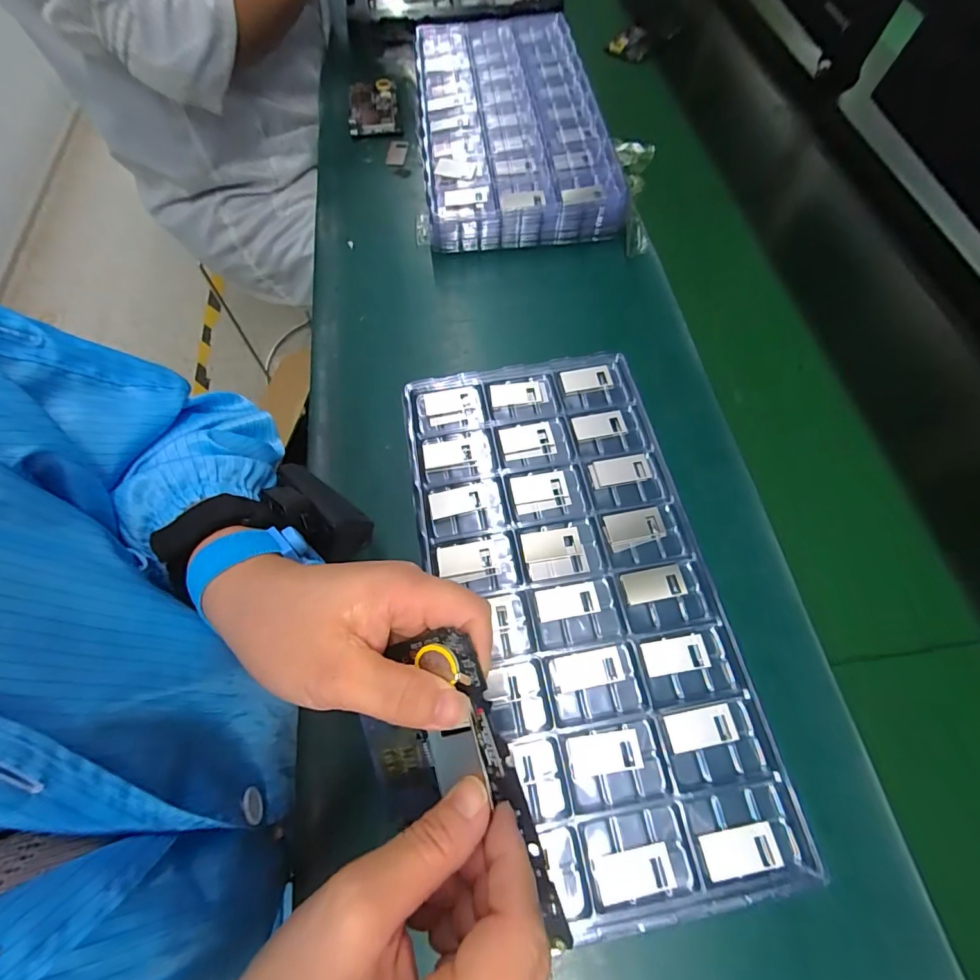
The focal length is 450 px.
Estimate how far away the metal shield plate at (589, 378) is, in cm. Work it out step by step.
Opposite edges: (561, 383), (611, 375)
True span ≈ 4.5 cm
Span in the image = √((611 − 561)² + (383 − 375)²) = 51 px
Depth = focal length × true span ÷ span in the image = 450 × 4.5 ÷ 51 = 39.7 cm
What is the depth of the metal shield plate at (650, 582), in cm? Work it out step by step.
Opposite edges: (624, 592), (683, 579)
True span ≈ 4.4 cm
Span in the image = √((683 − 624)² + (592 − 579)²) = 60 px
Depth = focal length × true span ÷ span in the image = 450 × 4.4 ÷ 60 = 33.0 cm
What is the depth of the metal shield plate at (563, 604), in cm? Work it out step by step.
Opposite edges: (537, 607), (597, 595)
True span ≈ 4.4 cm
Span in the image = √((597 − 537)² + (607 − 595)²) = 61 px
Depth = focal length × true span ÷ span in the image = 450 × 4.4 ÷ 61 = 32.5 cm
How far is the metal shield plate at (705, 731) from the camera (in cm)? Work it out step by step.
Opposite edges: (668, 737), (733, 720)
True span ≈ 4.3 cm
Span in the image = √((733 − 668)² + (737 − 720)²) = 67 px
Depth = focal length × true span ÷ span in the image = 450 × 4.3 ÷ 67 = 28.9 cm
